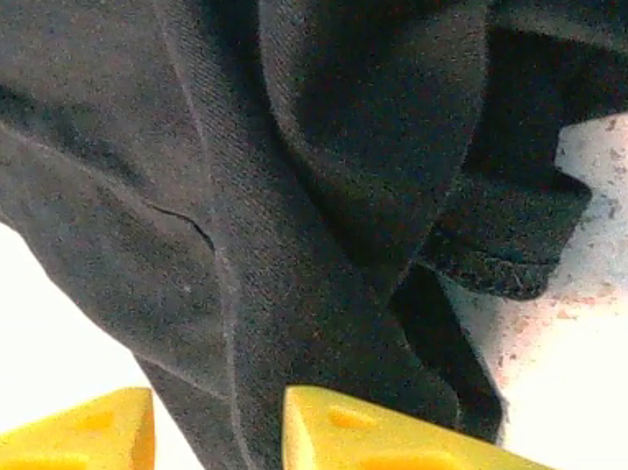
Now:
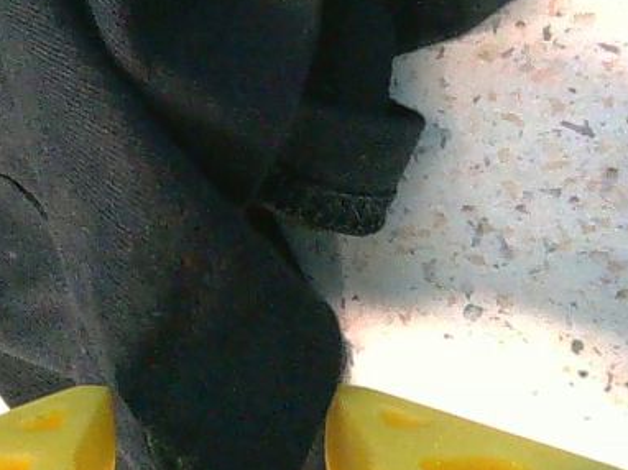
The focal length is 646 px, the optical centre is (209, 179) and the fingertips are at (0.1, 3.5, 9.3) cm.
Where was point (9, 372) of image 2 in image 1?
[177, 392]
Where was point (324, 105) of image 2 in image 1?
[487, 177]
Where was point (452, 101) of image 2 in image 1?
[623, 172]
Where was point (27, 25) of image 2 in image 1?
[208, 105]
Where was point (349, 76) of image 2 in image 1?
[513, 148]
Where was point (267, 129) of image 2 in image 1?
[423, 204]
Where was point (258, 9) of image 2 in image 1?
[423, 90]
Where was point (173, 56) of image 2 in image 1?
[338, 136]
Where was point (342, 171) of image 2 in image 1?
[504, 239]
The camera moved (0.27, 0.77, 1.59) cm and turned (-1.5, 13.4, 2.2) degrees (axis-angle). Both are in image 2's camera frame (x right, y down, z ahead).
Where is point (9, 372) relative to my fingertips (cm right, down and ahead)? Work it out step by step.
Same point in image 1: (177, 392)
Lens distortion: small, but the point shifts too little to triangulate reliably
Estimated depth ≈ 18.5 cm
Right of the camera = (x − centre x) × depth ÷ focal length = (9 − 209) × 18.5 ÷ 646 = -5.7 cm
Down from the camera = (y − centre y) × depth ÷ focal length = (372 − 179) × 18.5 ÷ 646 = 5.5 cm
Offset = (right, down, depth) − fingertips = (-5.7, 5.5, 18.5) − (0.1, 3.5, 9.3) = (-5.8, 2.0, 9.2) cm
Is that point where the fingertips would close? no
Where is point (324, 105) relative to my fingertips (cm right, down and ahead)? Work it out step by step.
Same point in image 1: (487, 177)
Lens distortion: small
Without the rotation = (487, 177) rotated by (1.5, -13.4, -2.2) degrees = (321, 154)
Shift in y = 154 − 105 = 49 px
Pixels from centre = 154 − 179 = -25 px
Depth = (focal length × move down − pixels from centre × move ahead) ÷ shift = (646 × 0.77 − (-25) × 1.59) ÷ 49 = (497.42 − (-39.75)) ÷ 49 = 537.17 ÷ 49 = 11.0 cm
Right of the camera = (x − centre x) × depth ÷ focal length = (324 − 209) × 11.0 ÷ 646 = 2.0 cm
Down from the camera = (y − centre y) × depth ÷ focal length = (105 − 179) × 11.0 ÷ 646 = -1.3 cm
Offset = (right, down, depth) − fingertips = (2.0, -1.3, 11.0) − (0.1, 3.5, 9.3) = (1.9, -4.8, 1.7) cm
Is that point where the fingertips would close? no
